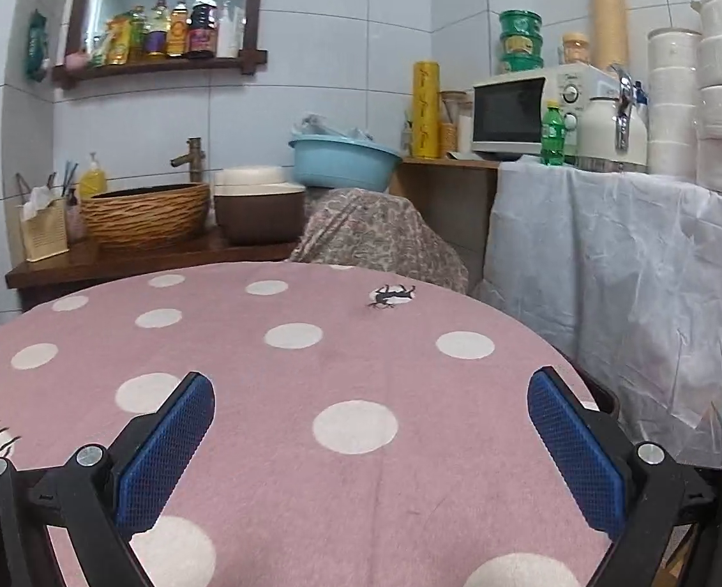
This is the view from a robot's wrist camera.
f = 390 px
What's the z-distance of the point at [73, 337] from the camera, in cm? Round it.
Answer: around 42cm
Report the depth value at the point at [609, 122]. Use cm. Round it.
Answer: around 62cm
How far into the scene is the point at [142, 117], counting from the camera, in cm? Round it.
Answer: around 108cm
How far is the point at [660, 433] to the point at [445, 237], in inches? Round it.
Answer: around 45in
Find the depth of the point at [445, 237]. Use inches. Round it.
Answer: around 60in
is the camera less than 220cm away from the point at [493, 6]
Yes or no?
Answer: yes
